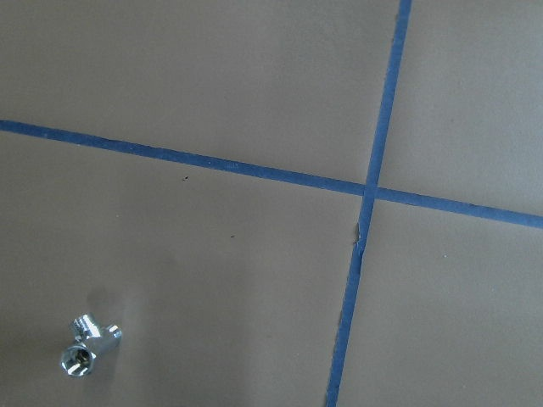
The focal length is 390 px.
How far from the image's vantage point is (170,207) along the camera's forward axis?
1.119 feet

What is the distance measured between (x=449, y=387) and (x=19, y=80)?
0.459 meters

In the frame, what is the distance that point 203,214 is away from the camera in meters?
0.340

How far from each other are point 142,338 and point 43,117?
0.213 meters

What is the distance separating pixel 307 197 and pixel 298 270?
6.4cm

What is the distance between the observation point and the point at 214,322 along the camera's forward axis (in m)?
0.339

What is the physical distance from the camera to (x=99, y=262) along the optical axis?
342mm

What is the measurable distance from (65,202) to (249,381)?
0.223 m

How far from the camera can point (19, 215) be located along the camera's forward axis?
1.127 ft

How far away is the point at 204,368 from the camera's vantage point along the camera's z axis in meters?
0.339

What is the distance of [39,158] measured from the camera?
0.344 m

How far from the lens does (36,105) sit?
34.4 cm

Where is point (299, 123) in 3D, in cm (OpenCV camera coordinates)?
(2.3, -6.8, 33.9)

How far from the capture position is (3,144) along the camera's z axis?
0.345 meters

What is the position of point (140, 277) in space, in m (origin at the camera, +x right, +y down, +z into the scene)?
(-0.115, 0.066, 0.341)

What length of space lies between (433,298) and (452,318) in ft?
0.077

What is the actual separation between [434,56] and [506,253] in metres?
0.181

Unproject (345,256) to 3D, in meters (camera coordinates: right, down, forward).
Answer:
(0.063, 0.047, 0.338)
